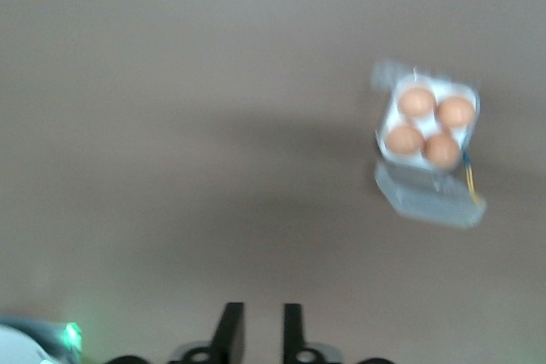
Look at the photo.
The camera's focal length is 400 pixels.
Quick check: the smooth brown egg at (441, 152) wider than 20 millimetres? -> yes
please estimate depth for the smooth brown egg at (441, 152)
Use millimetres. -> 453
